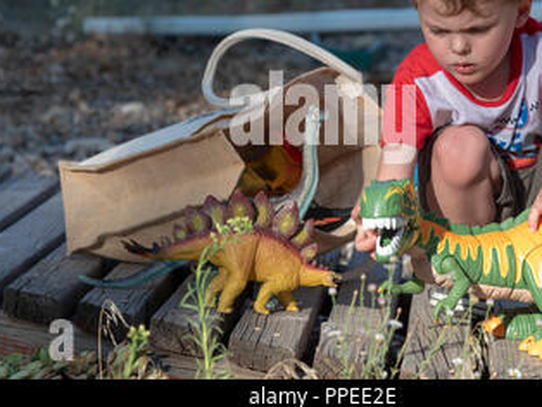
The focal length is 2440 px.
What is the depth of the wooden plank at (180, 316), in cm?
267.1
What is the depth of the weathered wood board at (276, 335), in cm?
265.7
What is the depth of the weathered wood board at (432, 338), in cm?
264.5
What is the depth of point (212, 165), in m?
2.77
